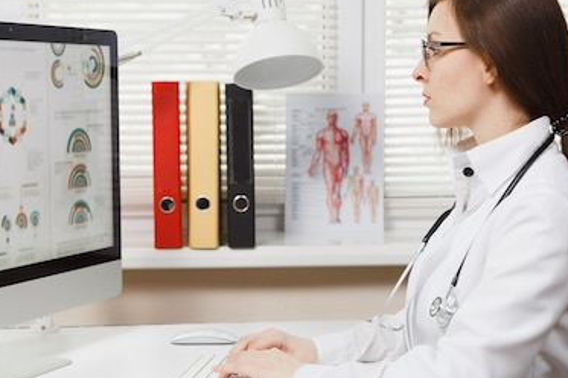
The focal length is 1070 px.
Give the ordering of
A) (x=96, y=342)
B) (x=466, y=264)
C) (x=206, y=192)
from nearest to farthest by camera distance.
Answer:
(x=466, y=264), (x=96, y=342), (x=206, y=192)

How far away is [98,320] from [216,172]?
1.47ft

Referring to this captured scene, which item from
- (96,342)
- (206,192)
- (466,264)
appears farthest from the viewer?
(206,192)

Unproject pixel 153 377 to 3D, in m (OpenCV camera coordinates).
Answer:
(-0.19, 0.28, 1.60)

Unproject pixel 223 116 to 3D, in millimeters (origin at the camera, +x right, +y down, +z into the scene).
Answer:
(-142, -169, 2497)

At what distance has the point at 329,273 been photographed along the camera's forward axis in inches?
98.1

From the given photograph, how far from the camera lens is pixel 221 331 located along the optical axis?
1911 millimetres

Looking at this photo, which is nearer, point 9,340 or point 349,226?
point 9,340

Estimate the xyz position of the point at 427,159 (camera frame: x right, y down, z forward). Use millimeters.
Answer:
(355, -74, 2643)

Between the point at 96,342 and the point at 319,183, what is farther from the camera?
the point at 319,183

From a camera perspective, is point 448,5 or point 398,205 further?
point 398,205

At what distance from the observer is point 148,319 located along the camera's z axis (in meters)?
2.46

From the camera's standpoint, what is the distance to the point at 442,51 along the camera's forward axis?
1645mm

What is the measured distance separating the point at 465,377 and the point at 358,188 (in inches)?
46.6

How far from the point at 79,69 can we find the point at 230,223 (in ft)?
2.25

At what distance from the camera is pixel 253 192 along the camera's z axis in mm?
2367

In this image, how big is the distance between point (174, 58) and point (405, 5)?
579 millimetres

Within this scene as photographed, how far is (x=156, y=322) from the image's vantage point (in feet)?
8.10

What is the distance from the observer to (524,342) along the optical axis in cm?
135

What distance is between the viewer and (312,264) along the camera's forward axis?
2.39 metres

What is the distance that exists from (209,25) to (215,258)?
58 centimetres

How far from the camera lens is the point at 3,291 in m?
1.62

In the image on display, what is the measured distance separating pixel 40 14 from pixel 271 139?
622mm
